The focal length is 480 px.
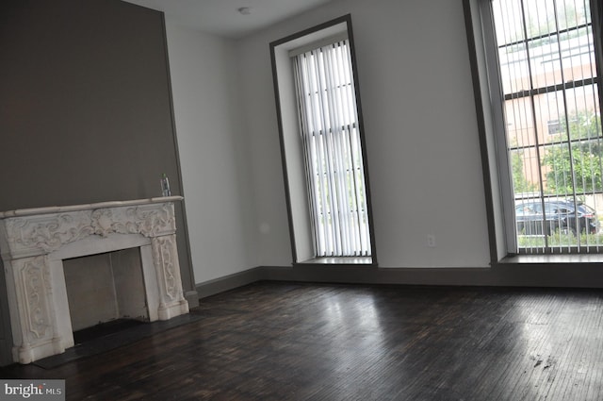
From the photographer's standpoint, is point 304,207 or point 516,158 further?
point 304,207

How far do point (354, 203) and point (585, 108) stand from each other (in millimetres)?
2456

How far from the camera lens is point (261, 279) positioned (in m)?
6.25

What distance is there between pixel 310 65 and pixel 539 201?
9.92ft

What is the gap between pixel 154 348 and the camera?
377 cm

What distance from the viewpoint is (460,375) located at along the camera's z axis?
2568 mm

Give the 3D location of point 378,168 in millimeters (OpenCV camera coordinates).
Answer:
(825, -344, 5152)

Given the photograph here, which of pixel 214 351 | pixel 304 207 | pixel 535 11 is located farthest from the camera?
pixel 304 207

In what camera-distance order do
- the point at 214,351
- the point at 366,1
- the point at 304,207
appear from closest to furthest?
1. the point at 214,351
2. the point at 366,1
3. the point at 304,207

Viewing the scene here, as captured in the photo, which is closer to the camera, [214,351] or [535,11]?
[214,351]

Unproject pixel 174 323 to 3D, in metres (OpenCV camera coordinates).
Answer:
(-1.18, 1.14, 4.46)

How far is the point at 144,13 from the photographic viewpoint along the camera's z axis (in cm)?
495

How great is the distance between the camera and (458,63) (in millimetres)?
4566

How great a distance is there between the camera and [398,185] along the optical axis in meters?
5.02

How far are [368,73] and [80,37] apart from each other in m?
2.84

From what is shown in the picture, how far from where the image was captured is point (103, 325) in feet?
15.1

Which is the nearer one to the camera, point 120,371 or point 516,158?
point 120,371

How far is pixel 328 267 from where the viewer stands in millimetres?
5516

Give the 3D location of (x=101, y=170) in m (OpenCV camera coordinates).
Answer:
(-1.85, -0.28, 4.42)

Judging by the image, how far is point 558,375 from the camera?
2.44 meters

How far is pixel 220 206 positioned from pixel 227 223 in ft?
0.77

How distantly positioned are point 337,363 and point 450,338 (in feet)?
2.62

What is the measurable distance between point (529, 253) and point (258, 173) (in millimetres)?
3323
